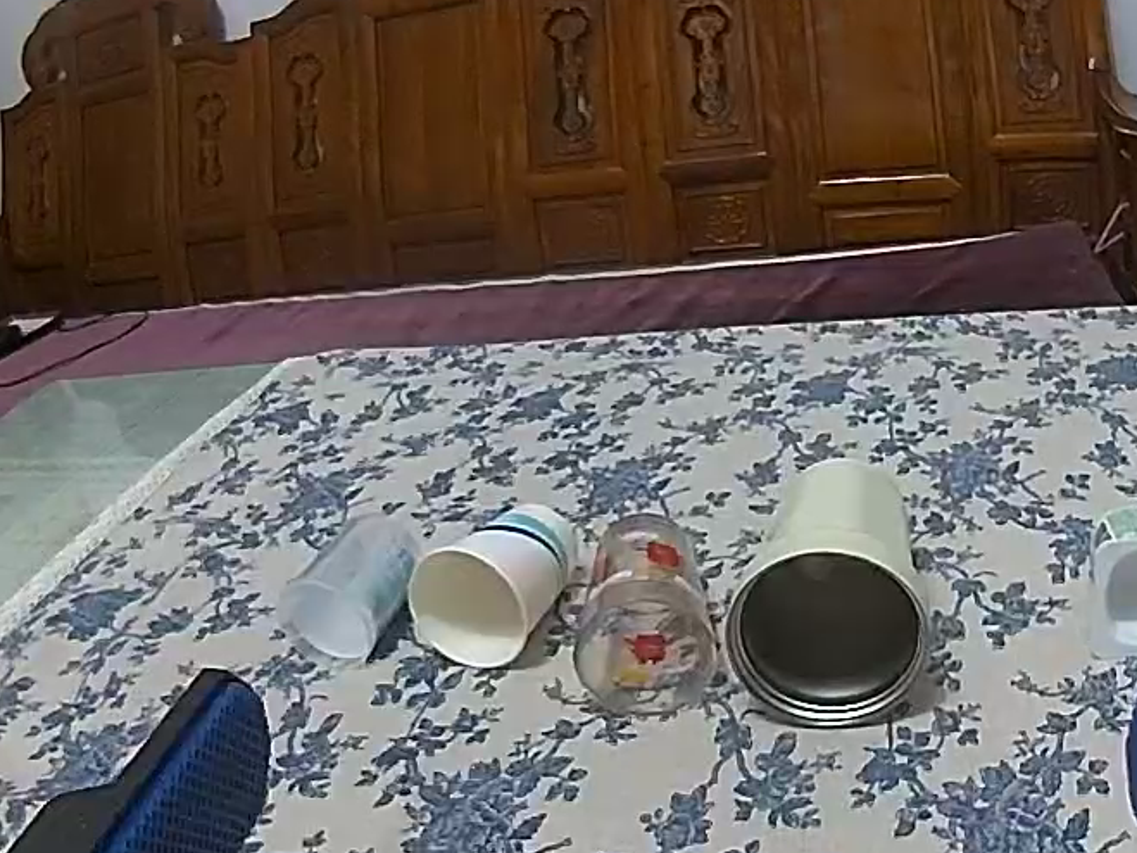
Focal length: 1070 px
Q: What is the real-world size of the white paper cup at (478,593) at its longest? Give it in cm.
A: Approximately 9.7 cm
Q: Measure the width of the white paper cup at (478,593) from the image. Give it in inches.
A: Approximately 2.5 in
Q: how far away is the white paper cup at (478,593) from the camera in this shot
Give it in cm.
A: Approximately 53.7 cm
